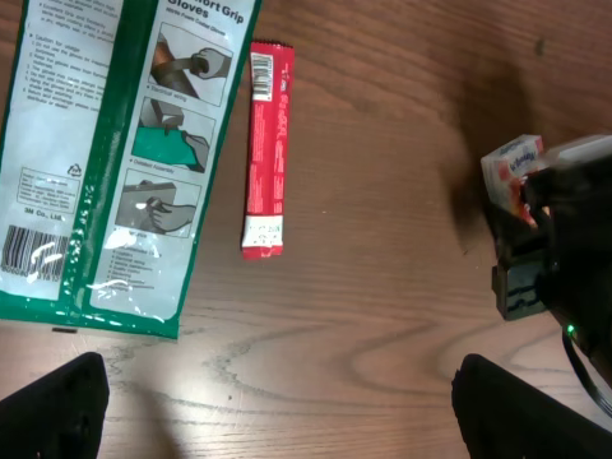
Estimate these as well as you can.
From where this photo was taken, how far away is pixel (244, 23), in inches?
11.0
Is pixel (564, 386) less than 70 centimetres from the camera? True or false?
True.
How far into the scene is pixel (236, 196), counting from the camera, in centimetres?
31.0
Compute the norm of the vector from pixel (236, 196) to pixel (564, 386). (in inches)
17.6
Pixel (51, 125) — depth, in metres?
0.244
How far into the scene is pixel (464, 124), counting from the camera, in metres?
0.371
